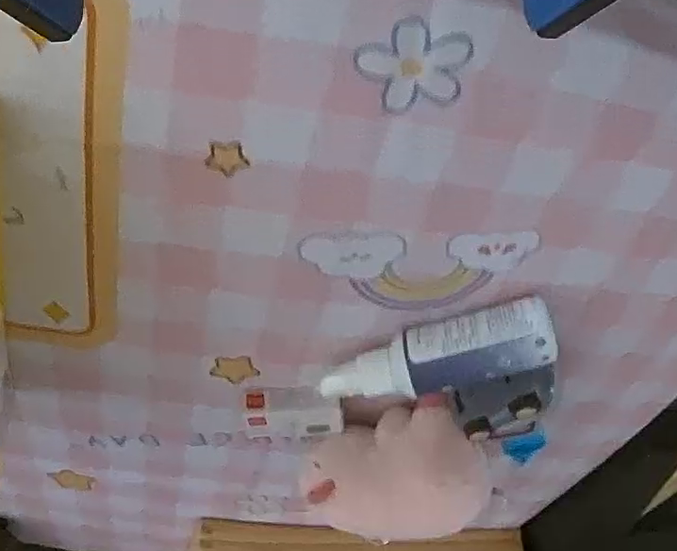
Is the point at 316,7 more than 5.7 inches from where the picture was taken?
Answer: yes
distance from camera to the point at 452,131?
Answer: approx. 10.0 inches
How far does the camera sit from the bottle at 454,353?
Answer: approx. 12.6 inches
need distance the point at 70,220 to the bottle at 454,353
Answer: approx. 7.0 inches
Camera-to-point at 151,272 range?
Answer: approx. 11.9 inches
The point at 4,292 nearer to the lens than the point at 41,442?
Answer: yes
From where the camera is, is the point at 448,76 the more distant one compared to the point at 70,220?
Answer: no
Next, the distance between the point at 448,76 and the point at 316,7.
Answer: approx. 2.1 inches
